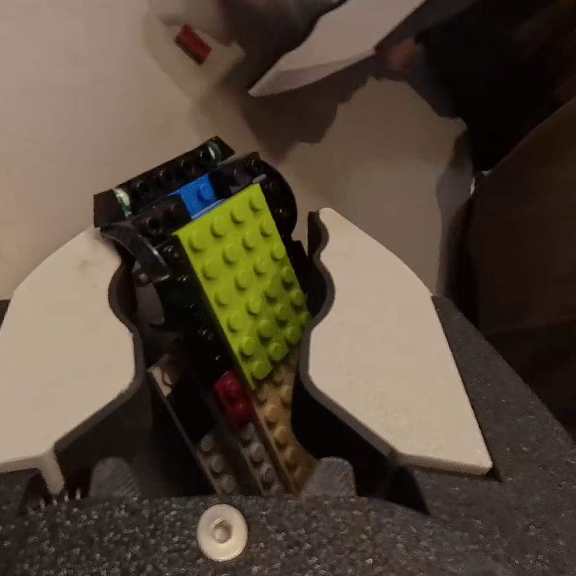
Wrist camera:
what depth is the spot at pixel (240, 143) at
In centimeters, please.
It's about 19.1cm away.

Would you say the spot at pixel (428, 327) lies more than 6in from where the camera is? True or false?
False

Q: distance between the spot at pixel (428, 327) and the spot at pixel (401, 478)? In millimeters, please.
Looks like 31mm.

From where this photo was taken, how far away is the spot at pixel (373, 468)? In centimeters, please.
7.1cm from the camera.

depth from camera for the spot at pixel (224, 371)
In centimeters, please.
It's 11.3cm away.

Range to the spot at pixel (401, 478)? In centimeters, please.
The spot at pixel (401, 478) sits about 6.8cm away.

